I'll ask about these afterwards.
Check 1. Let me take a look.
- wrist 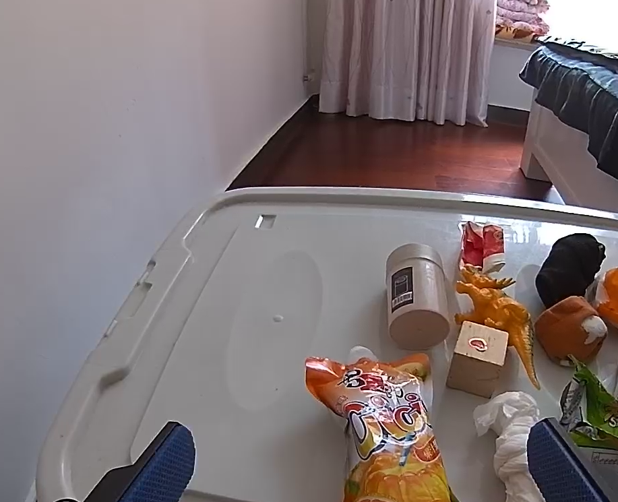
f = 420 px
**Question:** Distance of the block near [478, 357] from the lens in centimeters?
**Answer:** 24.5 cm

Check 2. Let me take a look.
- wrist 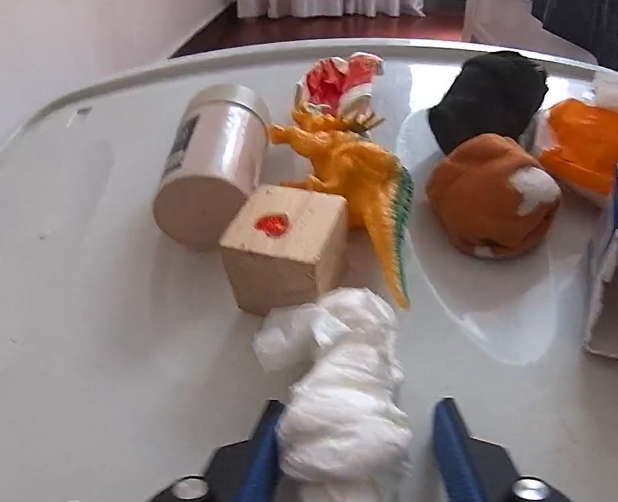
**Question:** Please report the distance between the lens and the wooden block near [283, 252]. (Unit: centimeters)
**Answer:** 12.9 cm

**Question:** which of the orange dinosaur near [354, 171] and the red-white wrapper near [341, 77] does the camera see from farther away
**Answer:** the red-white wrapper

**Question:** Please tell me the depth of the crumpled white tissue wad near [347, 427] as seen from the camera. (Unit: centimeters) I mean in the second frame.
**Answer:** 8.6 cm

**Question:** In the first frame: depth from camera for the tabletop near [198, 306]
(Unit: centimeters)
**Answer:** 35.5 cm

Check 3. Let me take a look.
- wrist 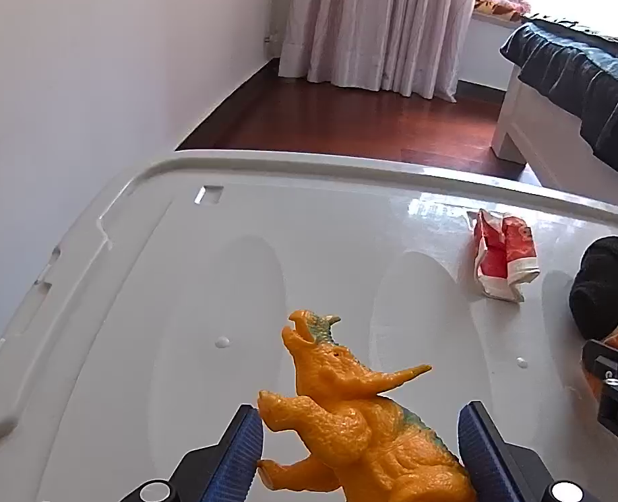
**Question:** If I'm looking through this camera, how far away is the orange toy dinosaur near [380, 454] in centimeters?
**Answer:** 9.2 cm

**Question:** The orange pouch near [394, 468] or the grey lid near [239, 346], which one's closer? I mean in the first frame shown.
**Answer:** the orange pouch

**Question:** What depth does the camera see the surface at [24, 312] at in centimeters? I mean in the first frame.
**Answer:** 49.5 cm

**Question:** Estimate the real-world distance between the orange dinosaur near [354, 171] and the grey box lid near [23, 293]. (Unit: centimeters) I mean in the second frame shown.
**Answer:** 17.3 cm

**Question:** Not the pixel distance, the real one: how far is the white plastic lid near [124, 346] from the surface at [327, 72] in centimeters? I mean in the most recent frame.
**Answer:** 180.8 cm

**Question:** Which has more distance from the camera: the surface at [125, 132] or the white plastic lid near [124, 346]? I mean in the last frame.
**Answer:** the surface at [125, 132]

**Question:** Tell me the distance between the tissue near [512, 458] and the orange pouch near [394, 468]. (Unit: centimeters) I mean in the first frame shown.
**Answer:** 7.4 cm

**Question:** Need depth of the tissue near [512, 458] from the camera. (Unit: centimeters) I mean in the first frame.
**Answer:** 18.6 cm

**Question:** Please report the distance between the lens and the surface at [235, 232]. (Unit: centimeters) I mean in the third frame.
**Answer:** 30.1 cm

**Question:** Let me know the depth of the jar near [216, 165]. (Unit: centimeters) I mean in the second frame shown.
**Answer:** 16.5 cm

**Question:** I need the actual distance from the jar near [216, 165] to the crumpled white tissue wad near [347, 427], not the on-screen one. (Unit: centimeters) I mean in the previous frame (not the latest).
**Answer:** 11.8 cm

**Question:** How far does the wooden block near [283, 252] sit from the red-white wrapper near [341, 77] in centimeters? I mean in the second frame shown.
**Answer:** 16.5 cm

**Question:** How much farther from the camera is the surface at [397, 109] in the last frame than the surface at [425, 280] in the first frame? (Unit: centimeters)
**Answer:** 134.3 cm

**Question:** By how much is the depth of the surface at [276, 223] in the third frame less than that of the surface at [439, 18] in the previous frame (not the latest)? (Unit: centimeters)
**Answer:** 130.6 cm

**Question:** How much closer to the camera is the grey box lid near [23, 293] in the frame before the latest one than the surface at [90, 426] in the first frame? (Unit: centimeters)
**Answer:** 7.8 cm

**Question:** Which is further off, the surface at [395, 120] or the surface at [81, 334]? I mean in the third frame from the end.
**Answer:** the surface at [395, 120]

